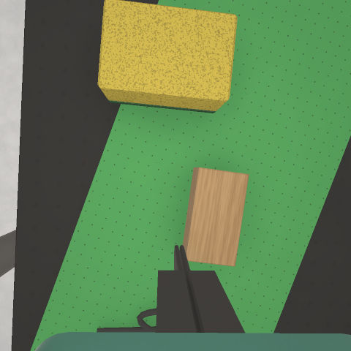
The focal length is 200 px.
The spot at (29,101) is how far from the camera?
=> about 174 mm
Can you tell how far the block at (214,215) is from the camera?
=> about 168 mm
Estimate the distance from the camera to the spot at (114,231).
=> about 185 mm
Determine whether the spot at (331,197) is positioned farther from the camera than the spot at (149,86). True or false?
=> true
The sponge at (166,56) and the spot at (291,199): which of them is farther from the lens?
=> the spot at (291,199)
Looking at this photo, what's the depth of the spot at (249,103)?
=> about 193 mm
Depth estimate for the spot at (229,172), please.
=> about 168 mm
